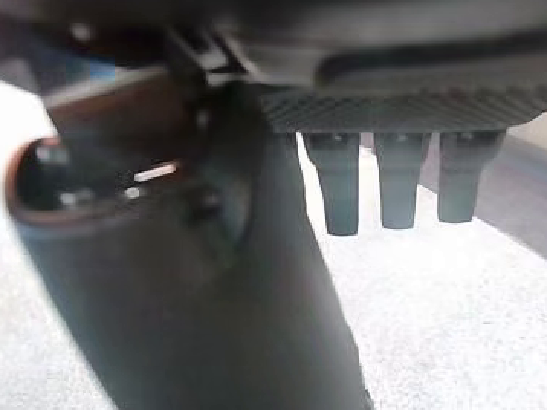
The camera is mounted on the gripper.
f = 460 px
What distance separates the point at (376, 292) from the camera? -> Approx. 0.655 m
Identify whichever of the point at (339, 335) and the point at (475, 239) lies farther from the camera. -> The point at (475, 239)
So how far away from us is the point at (472, 299) in this picture? -> Approx. 0.594 m
The point at (417, 95) and the point at (213, 400): distance? -> Approx. 0.052 m
Along the viewing direction, how far away is the point at (523, 16)? -> Approx. 0.046 m
